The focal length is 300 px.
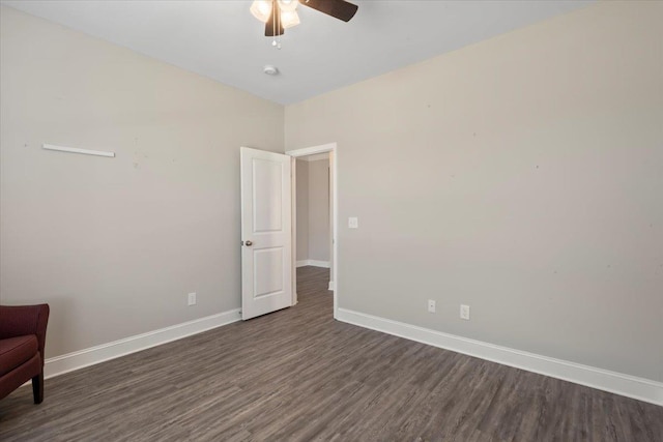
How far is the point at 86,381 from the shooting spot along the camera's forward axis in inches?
90.8

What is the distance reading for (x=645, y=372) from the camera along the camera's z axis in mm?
2061

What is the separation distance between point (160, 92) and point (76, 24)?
736 millimetres

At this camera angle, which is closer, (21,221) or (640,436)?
(640,436)

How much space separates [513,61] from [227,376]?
3503 mm

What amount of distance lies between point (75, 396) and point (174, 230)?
152cm

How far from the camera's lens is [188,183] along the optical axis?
3.20m

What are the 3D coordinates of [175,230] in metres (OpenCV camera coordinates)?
(-1.62, 0.10, 3.10)

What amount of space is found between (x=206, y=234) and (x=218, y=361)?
4.53 feet

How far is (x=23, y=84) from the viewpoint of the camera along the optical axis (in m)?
2.25

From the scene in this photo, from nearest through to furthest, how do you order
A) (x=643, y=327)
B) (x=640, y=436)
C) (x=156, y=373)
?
(x=640, y=436), (x=643, y=327), (x=156, y=373)

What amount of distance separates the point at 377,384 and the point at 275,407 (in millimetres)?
781

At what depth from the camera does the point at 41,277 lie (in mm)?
2330

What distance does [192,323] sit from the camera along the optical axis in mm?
3234

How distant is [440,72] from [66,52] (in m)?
3.25

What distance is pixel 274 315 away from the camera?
383cm

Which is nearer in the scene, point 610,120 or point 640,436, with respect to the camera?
point 640,436

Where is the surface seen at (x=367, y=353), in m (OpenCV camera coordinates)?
(0.33, 1.24, 2.79)

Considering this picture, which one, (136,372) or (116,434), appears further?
(136,372)

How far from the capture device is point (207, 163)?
11.1 ft

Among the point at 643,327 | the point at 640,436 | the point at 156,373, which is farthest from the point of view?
the point at 156,373

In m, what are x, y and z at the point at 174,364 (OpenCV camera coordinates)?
(-1.35, 1.24, 2.57)

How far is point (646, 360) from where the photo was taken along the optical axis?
6.74ft
